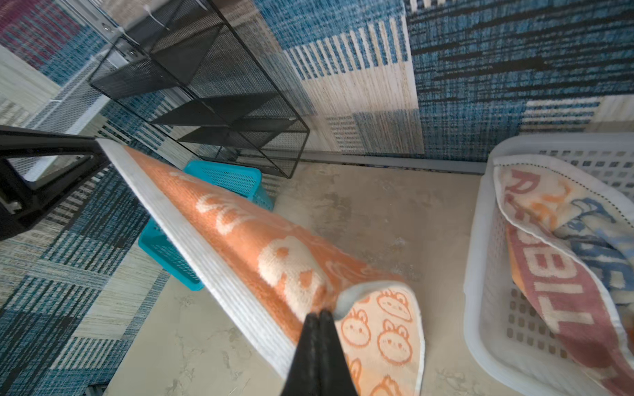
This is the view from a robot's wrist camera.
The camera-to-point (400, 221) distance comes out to 17.0 inches.
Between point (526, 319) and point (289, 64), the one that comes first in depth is point (526, 319).
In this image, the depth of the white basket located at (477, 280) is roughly 10.2 inches.
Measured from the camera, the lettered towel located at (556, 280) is 10.6 inches away.
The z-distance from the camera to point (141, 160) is 7.0 inches.
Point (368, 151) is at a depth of 22.0 inches.
